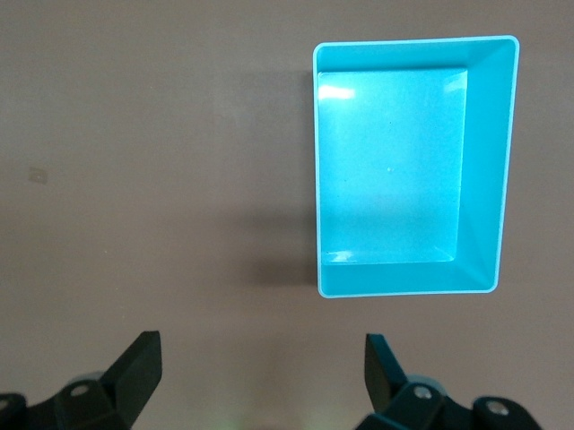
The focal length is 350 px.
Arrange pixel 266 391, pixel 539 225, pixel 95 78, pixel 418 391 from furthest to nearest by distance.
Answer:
pixel 266 391, pixel 539 225, pixel 95 78, pixel 418 391

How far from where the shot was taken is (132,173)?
534 mm

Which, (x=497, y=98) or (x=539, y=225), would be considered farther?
(x=539, y=225)

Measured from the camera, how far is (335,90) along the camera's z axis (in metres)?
0.507

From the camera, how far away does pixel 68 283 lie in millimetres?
571

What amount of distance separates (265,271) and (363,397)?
0.288 meters

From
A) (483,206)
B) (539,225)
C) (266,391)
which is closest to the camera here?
(483,206)

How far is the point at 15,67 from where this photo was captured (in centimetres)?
50.5

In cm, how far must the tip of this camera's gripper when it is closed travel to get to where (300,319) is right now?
43.1

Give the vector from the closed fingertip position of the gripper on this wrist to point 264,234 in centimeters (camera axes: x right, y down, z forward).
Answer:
(-2.9, -3.1, 38.8)

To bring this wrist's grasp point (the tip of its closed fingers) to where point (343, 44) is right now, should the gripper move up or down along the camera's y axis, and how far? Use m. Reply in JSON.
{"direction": "up", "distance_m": 0.260}

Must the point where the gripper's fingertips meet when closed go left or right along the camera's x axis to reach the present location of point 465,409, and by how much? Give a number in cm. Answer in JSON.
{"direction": "right", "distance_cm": 6.4}

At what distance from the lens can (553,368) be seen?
590 mm

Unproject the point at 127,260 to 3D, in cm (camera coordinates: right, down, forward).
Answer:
(-26.3, 7.1, 56.2)

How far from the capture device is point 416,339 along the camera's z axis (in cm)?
58.3

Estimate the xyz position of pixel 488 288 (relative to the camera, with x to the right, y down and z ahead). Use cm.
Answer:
(26.7, 9.8, 46.3)

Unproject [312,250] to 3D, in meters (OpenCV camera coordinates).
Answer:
(0.037, 0.054, 0.556)

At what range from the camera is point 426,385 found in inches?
4.21

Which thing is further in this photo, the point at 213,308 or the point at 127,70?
the point at 213,308

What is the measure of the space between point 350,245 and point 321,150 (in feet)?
0.514

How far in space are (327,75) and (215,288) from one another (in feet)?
1.231

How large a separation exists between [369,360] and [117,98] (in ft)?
1.725

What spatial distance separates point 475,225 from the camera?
1.632 feet

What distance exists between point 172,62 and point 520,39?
0.501 meters

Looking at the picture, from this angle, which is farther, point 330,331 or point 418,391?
point 330,331

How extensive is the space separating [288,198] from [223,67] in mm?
214

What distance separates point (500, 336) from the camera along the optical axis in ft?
1.902
